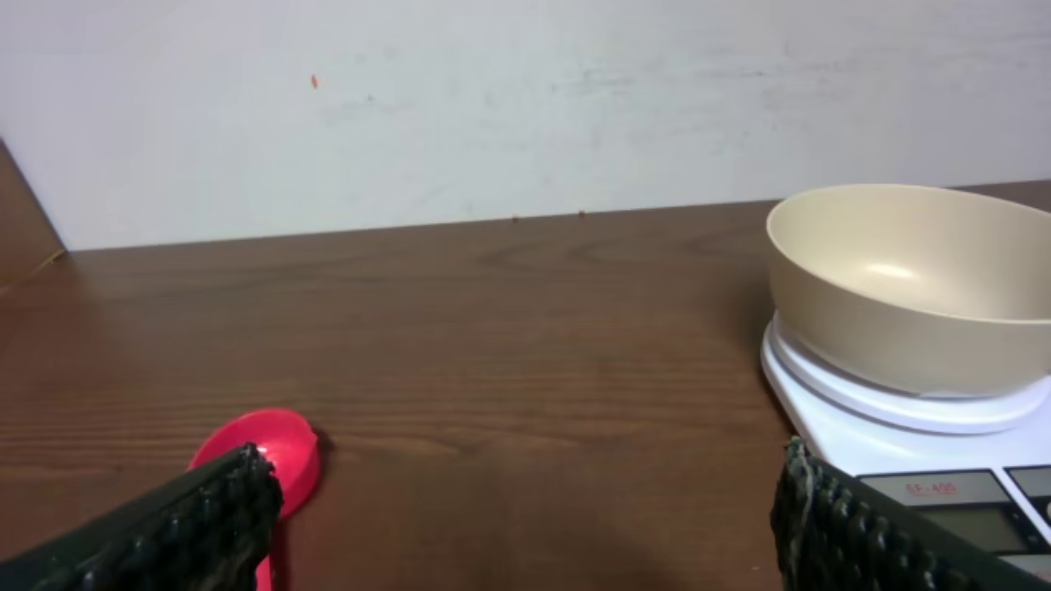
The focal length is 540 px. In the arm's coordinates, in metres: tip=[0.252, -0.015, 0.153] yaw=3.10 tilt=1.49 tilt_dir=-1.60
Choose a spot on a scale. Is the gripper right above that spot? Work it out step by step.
Scale: at (950, 453)
Going straight down, the gripper lands: below the image
Offset right in the image ≈ 0.200 m
Offset up in the image ≈ 0.123 m
Image right, in the arm's axes = (cos(yaw), sin(yaw)) = (cos(3.10), sin(3.10)) = (-0.999, 0.042)
Image up, in the arm's axes = (-sin(yaw), cos(yaw)) = (-0.042, -0.999)
Move = offset right × image right + offset up × image up = 0.200 × (-0.999, 0.042) + 0.123 × (-0.042, -0.999) = (-0.205, -0.114) m
Goal = tip + move = (0.252, -0.015) + (-0.205, -0.114) = (0.047, -0.129) m
Distance to move = √((-0.205)² + (-0.114)²) = 0.235 m
Lined up (within 0.02 m)? 0.235 ≥ 0.02, so no
